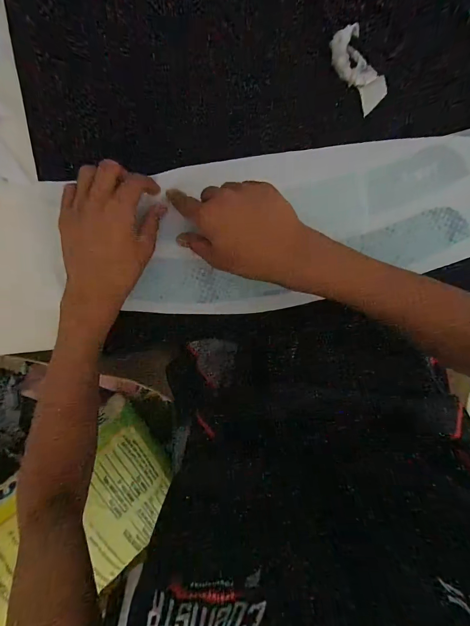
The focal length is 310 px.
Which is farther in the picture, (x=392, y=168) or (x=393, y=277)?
(x=392, y=168)

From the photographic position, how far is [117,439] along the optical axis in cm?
63.6

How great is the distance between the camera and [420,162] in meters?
0.337

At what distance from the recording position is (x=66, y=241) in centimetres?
27.8

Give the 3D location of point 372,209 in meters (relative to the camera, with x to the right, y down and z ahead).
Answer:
(0.152, -0.114, 0.340)

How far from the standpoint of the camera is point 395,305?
27.3 cm

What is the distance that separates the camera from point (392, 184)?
33.7 centimetres

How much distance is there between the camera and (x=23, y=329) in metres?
0.538

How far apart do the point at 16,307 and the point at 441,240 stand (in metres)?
0.629

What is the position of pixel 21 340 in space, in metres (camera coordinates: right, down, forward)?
(-0.376, 0.048, 0.540)

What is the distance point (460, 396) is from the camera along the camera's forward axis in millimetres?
245

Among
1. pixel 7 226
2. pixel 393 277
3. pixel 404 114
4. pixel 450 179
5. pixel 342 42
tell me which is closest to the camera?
pixel 393 277

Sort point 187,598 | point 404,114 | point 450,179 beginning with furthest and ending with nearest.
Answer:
point 404,114 > point 450,179 > point 187,598

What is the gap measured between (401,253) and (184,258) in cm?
24.5

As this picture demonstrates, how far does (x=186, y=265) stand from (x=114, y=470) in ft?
1.627

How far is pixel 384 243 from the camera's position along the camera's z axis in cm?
34.7

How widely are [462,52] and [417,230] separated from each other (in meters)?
0.196

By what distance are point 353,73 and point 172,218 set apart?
0.241 meters

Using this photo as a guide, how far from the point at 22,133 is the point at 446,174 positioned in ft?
1.515

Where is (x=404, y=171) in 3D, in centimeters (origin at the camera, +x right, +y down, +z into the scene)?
(18.6, -15.5, 33.6)

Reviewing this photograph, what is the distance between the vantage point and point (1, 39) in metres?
0.322

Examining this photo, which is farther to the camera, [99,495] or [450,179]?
[99,495]
